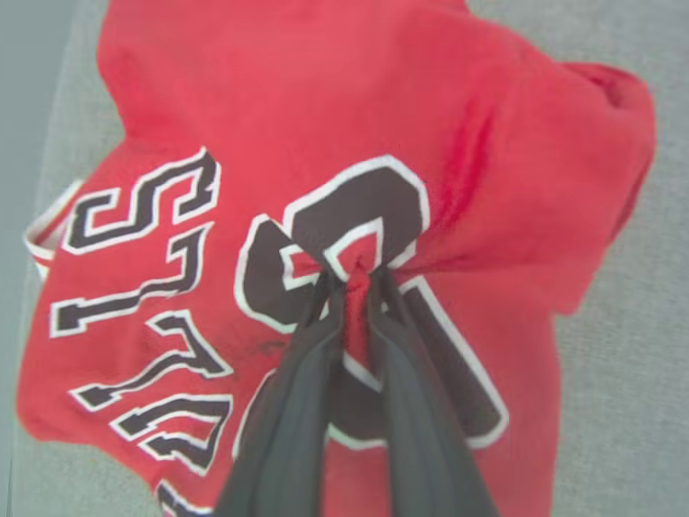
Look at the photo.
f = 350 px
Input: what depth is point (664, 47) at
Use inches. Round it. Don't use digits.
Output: five inches
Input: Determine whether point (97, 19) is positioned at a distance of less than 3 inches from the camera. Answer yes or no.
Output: no
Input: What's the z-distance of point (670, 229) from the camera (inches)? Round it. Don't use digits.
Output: five inches
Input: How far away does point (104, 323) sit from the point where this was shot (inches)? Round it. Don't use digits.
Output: six inches
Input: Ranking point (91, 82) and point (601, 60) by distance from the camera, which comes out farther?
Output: point (91, 82)
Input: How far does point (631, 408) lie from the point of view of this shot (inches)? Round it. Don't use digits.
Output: five inches
